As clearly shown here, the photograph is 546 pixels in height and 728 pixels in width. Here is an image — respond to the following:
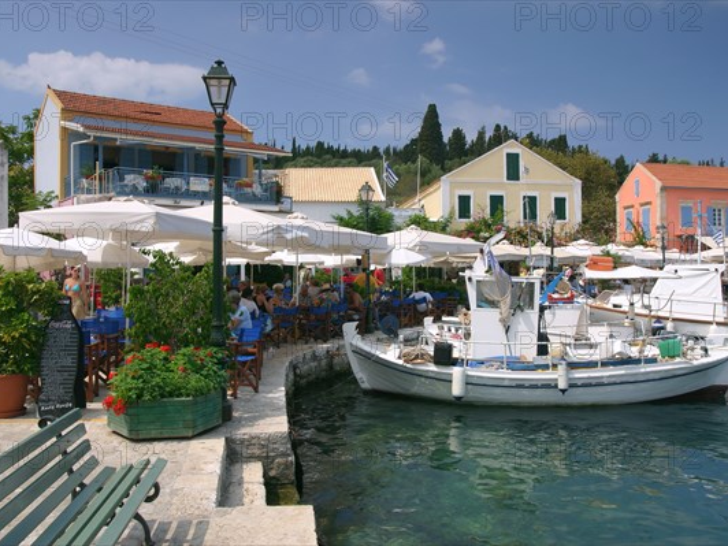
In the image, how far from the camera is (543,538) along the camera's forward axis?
6.34m

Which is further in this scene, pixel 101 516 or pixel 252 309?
pixel 252 309

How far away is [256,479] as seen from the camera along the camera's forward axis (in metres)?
6.16

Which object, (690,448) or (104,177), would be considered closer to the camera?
(690,448)

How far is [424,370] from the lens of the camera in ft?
38.7

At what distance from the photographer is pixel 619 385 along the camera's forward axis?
1182 cm

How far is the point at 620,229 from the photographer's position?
1802 inches

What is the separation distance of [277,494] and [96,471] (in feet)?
6.18

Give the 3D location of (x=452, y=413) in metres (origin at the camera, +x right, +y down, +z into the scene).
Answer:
(1.56, 2.49, 11.64)

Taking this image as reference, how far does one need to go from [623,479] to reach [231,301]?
6.17m

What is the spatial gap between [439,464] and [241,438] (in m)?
3.13

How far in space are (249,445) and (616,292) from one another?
22276mm

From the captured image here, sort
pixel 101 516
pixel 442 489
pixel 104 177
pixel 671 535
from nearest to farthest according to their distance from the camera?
1. pixel 101 516
2. pixel 671 535
3. pixel 442 489
4. pixel 104 177

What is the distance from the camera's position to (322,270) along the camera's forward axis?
31.8 m

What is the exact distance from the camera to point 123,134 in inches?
1030

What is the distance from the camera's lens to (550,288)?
1315 cm

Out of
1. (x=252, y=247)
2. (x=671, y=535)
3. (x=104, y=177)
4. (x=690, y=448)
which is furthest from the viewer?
(x=104, y=177)

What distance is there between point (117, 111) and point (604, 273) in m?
21.3

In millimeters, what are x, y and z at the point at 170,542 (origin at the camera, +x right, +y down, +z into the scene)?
(-1259, 1754, 4318)

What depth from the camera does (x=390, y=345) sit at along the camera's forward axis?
511 inches

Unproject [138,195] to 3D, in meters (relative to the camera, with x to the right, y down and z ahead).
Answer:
(-8.62, -2.99, 25.46)

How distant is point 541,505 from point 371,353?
18.0 ft

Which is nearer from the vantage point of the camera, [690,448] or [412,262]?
[690,448]
